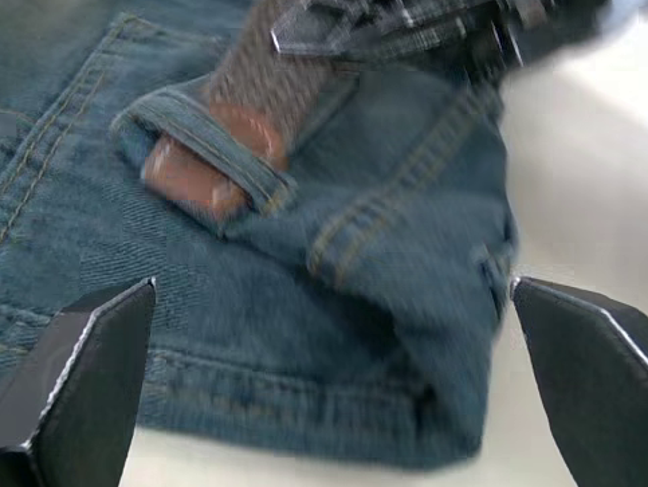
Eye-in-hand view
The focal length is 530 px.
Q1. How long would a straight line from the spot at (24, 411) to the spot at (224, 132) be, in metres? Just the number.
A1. 0.106

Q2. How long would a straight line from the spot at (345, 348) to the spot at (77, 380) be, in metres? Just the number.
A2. 0.084

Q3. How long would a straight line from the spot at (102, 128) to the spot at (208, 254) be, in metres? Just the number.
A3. 0.053

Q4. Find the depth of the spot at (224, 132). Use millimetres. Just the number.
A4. 151

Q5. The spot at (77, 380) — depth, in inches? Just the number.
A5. 2.5

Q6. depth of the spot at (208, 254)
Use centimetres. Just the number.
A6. 14.2

